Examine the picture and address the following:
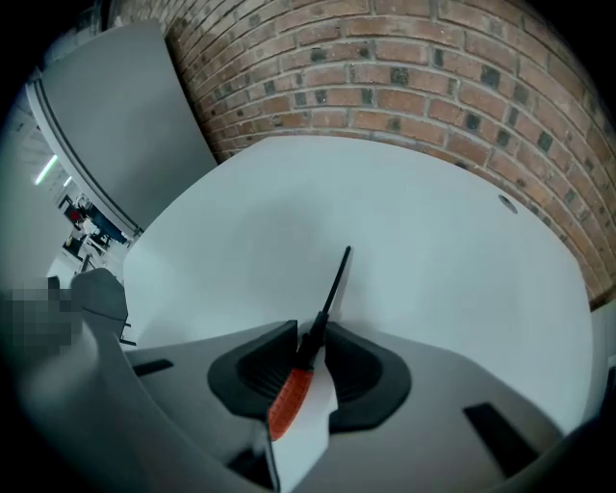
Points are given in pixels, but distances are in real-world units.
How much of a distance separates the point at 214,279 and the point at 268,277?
71 millimetres

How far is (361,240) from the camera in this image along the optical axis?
15.6 cm

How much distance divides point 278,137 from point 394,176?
43.0 centimetres

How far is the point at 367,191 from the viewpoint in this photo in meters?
0.203

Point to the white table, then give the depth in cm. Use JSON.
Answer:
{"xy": [433, 240], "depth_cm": 14.3}

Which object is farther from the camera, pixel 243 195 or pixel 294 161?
pixel 294 161

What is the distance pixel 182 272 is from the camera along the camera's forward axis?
16.5cm

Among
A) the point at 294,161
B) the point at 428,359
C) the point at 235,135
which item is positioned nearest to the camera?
the point at 428,359

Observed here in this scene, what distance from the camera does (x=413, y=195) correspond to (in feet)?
0.617

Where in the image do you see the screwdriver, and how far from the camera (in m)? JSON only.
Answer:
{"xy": [319, 325], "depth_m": 0.111}

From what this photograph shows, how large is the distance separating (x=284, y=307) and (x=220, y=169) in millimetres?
420

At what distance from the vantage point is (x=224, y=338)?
124 millimetres

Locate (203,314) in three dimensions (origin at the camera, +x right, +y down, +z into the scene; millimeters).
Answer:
(-116, 70, 131)

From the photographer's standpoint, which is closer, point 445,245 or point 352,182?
point 445,245

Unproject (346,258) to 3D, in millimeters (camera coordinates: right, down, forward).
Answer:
(35, 8, 142)

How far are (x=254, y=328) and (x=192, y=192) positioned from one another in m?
0.378

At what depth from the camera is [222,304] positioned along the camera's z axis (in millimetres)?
135

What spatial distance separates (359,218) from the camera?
17.5cm

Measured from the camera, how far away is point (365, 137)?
0.324m
